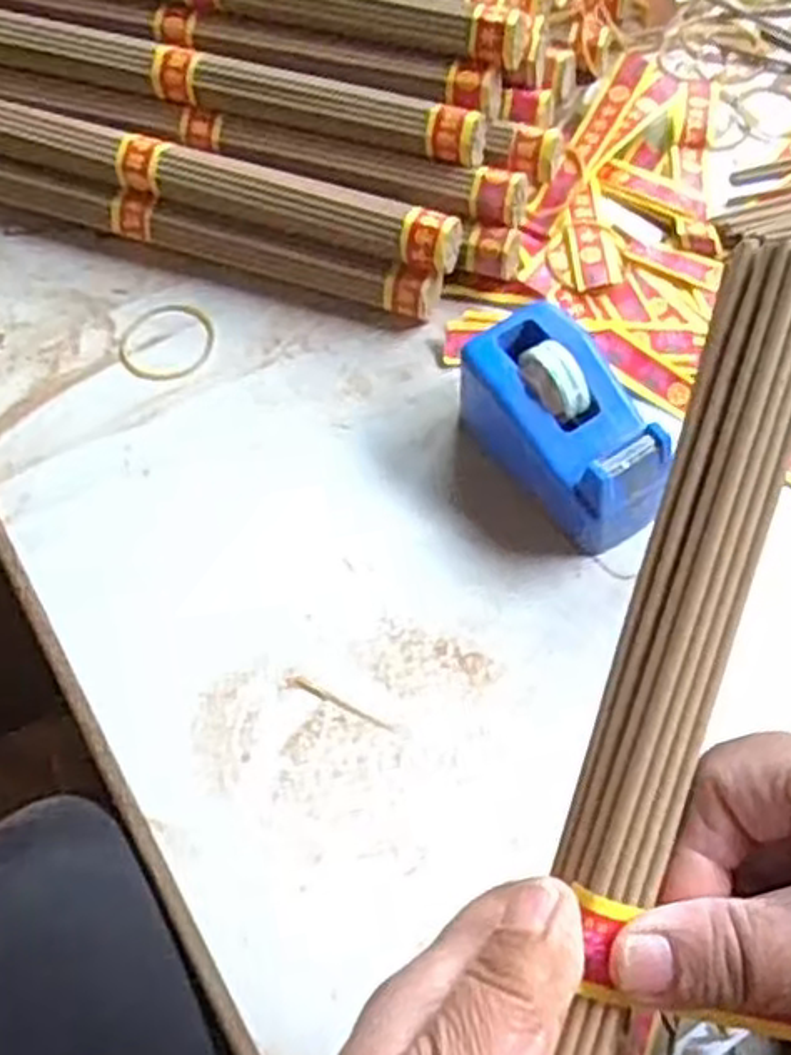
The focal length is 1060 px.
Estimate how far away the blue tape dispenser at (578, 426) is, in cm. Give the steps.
Edges: (485, 331), (644, 529)
True span ≈ 11.2 cm
Apparent span = √((644 - 485)² + (529 - 331)²) = 254 px
Distance = focal length × true span / apparent span = 1060 × 11.2 / 254 = 46.7 cm
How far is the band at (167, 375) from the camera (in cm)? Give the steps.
Edges: (116, 343), (216, 343)
True span ≈ 4.9 cm
Apparent span = 216 - 116 = 100 px
Distance = focal length × true span / apparent span = 1060 × 4.9 / 100 = 51.9 cm
